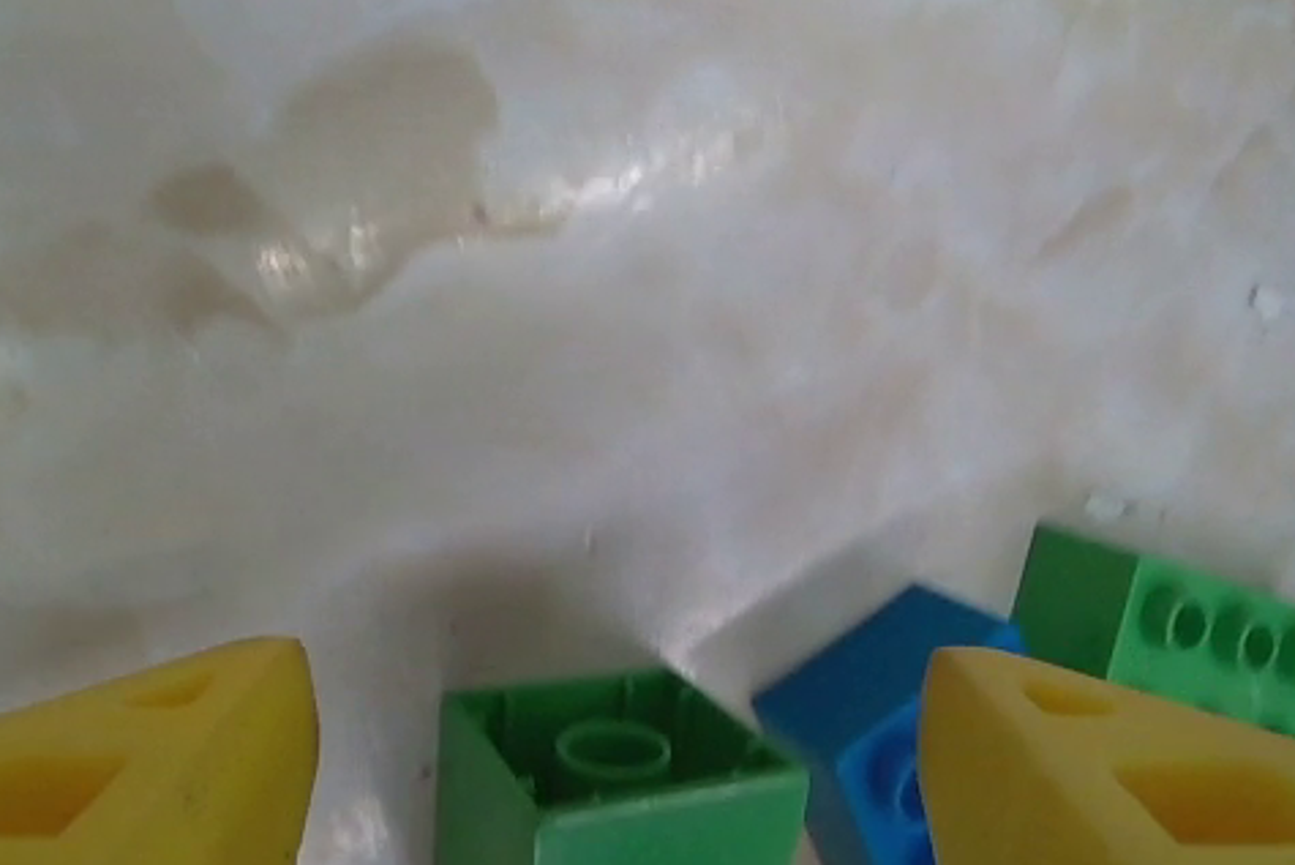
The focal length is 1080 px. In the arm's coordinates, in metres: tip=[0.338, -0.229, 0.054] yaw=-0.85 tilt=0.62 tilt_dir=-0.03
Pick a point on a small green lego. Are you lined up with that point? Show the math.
Small green lego: pixel (617, 806)
Spot straight below the gripper: (472, 584)
Gap right in the picture ≈ 0.004 m
Gap up in the picture ≈ -0.015 m
Picture right, in the arm's axes = (cos(yaw), sin(yaw)) = (cos(-0.85), sin(-0.85)) = (0.660, -0.751)
Picture up, in the arm's axes = (-sin(yaw), cos(yaw)) = (0.751, 0.660)
Move = gap right × picture right + gap up × picture up = 0.004 × (0.660, -0.751) + (-0.015) × (0.751, 0.660) = (-0.009, -0.013) m
New position = tip + move = (0.338, -0.229) + (-0.009, -0.013) = (0.329, -0.242) m
Distance to move = √((-0.009)² + (-0.013)²) = 0.016 m
Lined up (within 0.02 m)? 0.016 < 0.02, so yes
